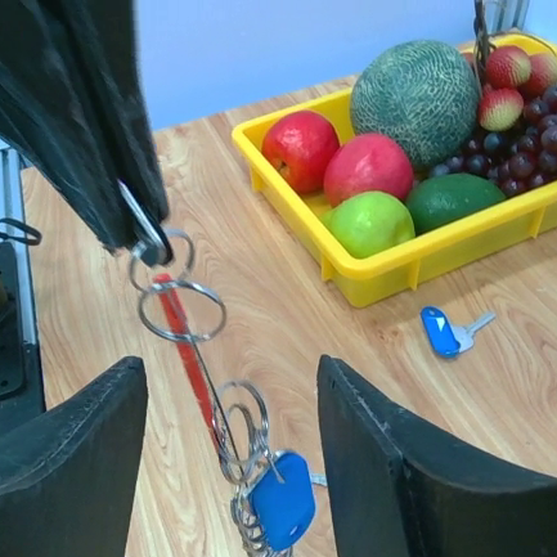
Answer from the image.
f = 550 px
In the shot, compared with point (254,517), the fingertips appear higher.
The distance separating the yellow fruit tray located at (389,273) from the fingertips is 32 centimetres.
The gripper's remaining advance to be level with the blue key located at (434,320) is 19 centimetres.
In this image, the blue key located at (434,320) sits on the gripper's right.
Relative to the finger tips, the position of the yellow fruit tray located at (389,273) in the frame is higher.
